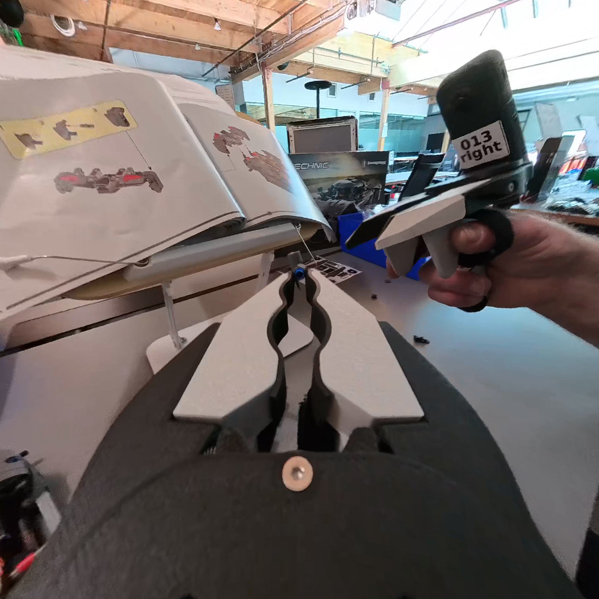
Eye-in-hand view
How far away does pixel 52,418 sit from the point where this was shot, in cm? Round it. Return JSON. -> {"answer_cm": 29}
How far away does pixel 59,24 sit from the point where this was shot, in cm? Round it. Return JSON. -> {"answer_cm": 430}
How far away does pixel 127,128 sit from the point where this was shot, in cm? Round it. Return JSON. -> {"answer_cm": 25}
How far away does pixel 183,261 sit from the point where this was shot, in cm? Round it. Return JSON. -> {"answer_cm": 25}
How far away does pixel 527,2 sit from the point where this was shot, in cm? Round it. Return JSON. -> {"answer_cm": 389}
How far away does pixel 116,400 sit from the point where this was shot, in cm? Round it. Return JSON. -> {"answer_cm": 31}
